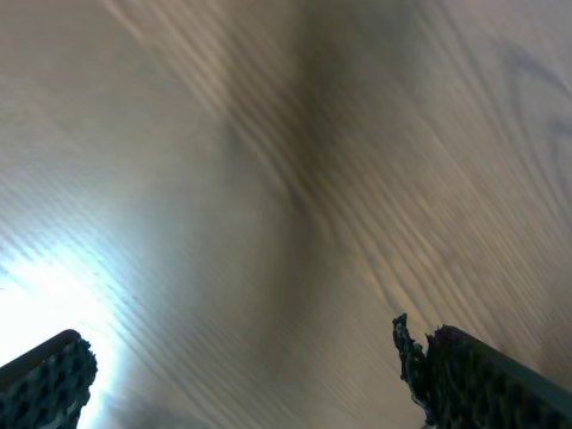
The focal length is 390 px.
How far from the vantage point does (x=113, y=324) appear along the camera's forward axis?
0.958 feet

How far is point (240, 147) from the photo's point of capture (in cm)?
31.0

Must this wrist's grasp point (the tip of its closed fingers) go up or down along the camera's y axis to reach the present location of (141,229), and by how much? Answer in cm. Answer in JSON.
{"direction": "up", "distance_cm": 2.2}

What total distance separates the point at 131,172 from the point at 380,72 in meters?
0.226

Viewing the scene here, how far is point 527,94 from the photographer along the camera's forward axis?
1.282ft

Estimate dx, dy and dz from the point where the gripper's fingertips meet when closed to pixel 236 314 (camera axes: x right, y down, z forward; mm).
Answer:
(-34, 49, 226)

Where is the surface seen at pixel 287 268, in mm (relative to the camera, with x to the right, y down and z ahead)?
(1, 46, 331)

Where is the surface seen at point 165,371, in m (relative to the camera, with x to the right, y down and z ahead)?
(-0.098, 0.127, 0.308)

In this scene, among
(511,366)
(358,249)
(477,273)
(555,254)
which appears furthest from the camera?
(555,254)

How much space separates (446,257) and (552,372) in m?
0.195

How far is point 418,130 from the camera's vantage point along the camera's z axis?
14.08 inches

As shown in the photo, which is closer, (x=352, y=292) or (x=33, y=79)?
(x=33, y=79)

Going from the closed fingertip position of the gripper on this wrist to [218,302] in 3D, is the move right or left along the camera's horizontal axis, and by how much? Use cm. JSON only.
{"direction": "left", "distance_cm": 4.8}

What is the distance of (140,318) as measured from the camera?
29.8 cm

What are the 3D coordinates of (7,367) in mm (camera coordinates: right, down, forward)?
(-50, 28, 66)

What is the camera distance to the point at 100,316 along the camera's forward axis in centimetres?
28.8

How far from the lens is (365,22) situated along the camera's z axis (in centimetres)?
33.3

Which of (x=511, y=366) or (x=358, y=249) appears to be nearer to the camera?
(x=511, y=366)

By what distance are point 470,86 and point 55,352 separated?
15.54 inches

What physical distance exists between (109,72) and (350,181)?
212 millimetres

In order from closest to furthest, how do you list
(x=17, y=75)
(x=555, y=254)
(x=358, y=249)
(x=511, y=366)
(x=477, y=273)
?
(x=511, y=366) < (x=17, y=75) < (x=358, y=249) < (x=477, y=273) < (x=555, y=254)

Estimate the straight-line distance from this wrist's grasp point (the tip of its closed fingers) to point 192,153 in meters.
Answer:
0.229

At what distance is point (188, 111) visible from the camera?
29.5 cm

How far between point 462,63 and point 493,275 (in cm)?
20.8

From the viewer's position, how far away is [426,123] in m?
0.360

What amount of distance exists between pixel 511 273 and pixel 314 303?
0.703 feet
